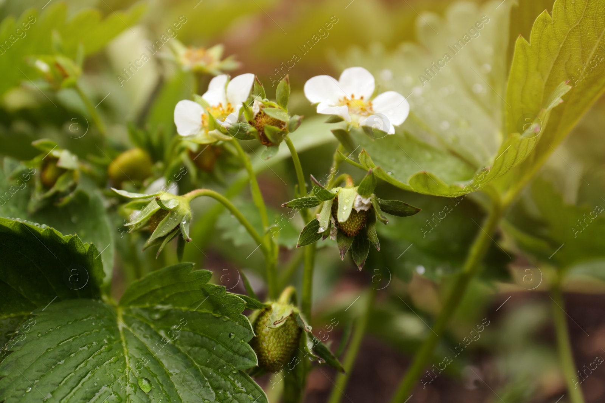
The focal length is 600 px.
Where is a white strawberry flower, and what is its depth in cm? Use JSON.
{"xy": [357, 99], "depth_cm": 14.9}
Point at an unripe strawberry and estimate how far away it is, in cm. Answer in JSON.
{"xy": [275, 341], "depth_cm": 13.7}
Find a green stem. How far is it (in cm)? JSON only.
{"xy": [253, 184], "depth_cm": 15.1}
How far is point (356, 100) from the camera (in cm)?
14.8
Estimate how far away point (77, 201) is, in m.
0.174
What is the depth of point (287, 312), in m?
0.137
